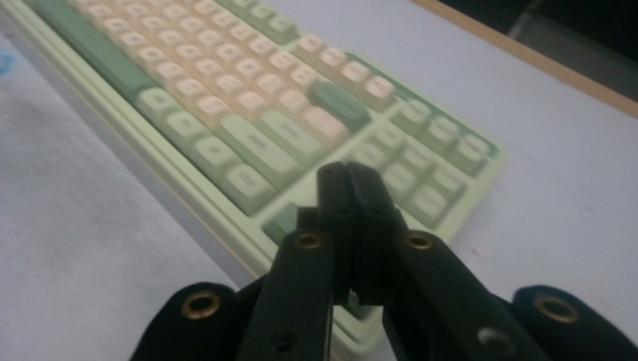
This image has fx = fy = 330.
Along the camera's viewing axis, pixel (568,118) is twenty-nine centimetres out.
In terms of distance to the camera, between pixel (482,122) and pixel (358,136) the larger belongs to pixel (482,122).
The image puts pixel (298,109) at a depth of eighteen centimetres.
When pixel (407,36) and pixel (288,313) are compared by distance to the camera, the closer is pixel (288,313).
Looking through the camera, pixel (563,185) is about twenty-four centimetres away.
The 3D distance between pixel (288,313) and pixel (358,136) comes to fourteen centimetres.
